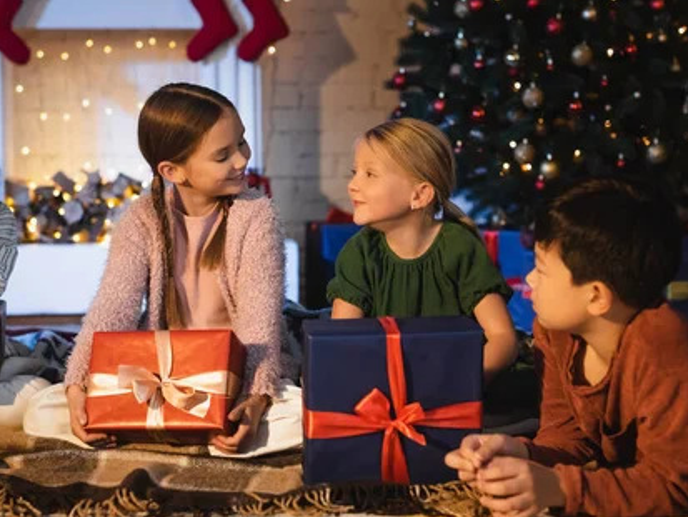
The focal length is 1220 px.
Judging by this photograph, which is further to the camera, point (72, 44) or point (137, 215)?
point (72, 44)

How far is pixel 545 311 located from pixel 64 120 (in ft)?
11.8

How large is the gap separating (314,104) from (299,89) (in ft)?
0.31

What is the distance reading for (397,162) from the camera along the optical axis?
101 inches

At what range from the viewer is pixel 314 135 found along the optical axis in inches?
213

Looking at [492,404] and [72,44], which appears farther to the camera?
[72,44]

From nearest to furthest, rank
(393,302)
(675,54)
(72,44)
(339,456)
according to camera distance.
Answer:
(339,456), (393,302), (675,54), (72,44)

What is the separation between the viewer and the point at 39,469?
7.70 feet

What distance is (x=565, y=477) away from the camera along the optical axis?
2.06m

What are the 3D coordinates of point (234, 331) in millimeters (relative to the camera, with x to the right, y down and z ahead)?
(-228, 151, 2531)

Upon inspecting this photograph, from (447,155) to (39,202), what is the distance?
2773 millimetres

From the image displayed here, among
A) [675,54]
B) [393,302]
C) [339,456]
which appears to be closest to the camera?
[339,456]

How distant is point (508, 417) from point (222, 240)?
754 mm

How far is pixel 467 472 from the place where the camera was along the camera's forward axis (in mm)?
2045

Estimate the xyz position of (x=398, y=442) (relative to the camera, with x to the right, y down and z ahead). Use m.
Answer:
(0.10, 0.33, 2.19)

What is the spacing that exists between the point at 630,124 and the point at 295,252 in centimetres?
151

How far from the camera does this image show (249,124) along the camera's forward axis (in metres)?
5.07

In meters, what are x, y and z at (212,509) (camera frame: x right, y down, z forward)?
(-0.23, 0.45, 2.17)

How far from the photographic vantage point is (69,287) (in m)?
4.83

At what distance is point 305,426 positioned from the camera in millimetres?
2182

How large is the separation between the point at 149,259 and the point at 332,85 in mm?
2849

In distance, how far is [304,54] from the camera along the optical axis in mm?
5362

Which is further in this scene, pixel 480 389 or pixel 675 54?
pixel 675 54
